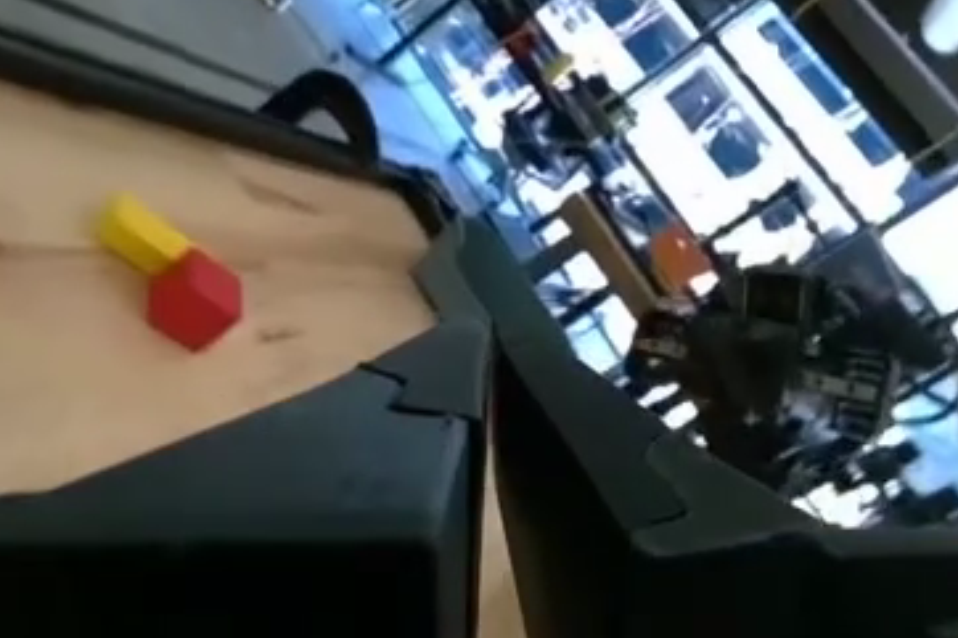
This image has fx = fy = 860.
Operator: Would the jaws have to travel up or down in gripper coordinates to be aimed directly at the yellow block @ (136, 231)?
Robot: Down
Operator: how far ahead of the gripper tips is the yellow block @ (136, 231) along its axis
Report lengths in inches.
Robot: 10 in
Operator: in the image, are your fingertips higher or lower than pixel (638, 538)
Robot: Higher
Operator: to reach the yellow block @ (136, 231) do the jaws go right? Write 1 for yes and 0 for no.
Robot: 0
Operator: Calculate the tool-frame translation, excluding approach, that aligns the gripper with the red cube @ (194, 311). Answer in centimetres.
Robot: Left by 10 cm and down by 12 cm
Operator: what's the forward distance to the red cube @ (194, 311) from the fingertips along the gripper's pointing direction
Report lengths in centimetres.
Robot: 24 cm
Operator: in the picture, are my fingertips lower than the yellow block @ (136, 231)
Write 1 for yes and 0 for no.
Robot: 1
